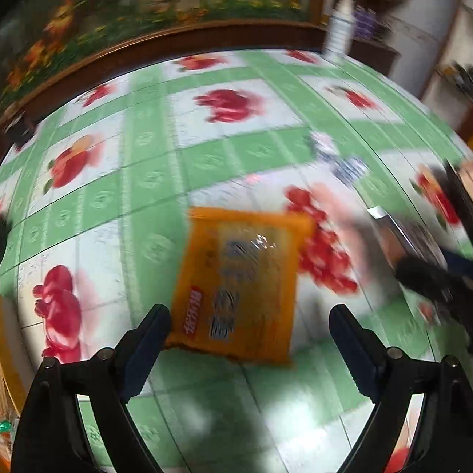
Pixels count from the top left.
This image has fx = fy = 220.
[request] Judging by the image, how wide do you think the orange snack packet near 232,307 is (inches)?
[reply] About 2.8 in.
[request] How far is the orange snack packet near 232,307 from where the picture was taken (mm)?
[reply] About 128 mm.
